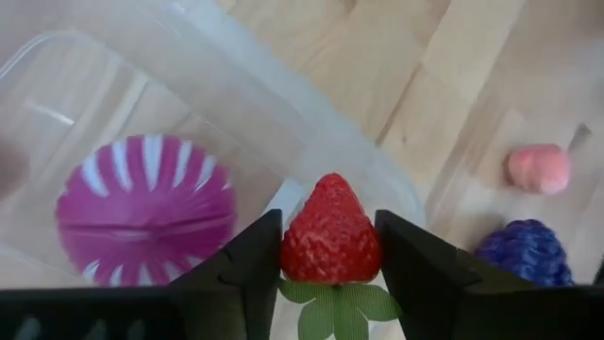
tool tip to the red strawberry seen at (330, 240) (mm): 24
